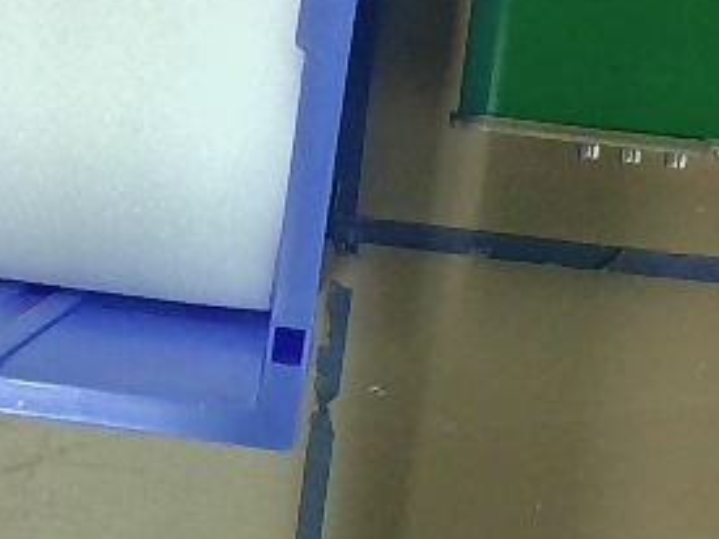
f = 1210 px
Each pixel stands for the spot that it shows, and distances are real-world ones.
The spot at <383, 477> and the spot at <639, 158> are 6 in apart.
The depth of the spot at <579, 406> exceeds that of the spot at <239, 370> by 4 in.
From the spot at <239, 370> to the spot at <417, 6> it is 6 in.
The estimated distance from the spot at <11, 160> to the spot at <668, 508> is 11 in.
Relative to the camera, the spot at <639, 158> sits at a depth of 18 in.
